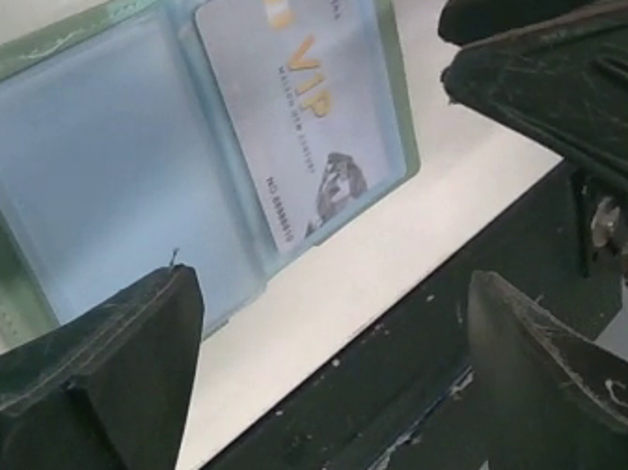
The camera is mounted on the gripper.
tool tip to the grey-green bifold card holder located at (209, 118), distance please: roughly 8.1 centimetres
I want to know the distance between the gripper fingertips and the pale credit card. roughly 10.0 centimetres
